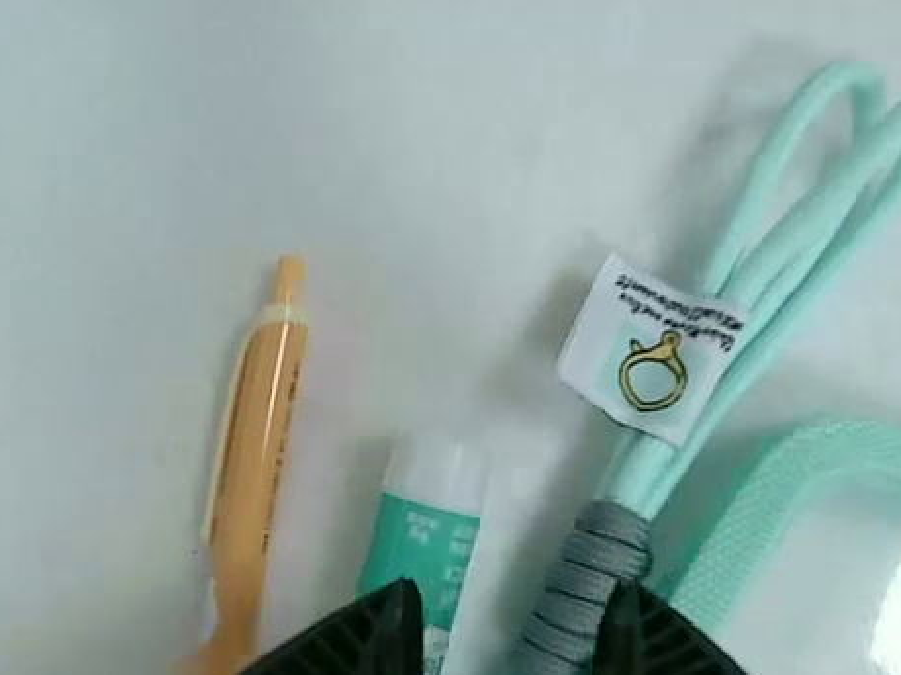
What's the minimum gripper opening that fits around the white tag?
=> ~1.3 inches
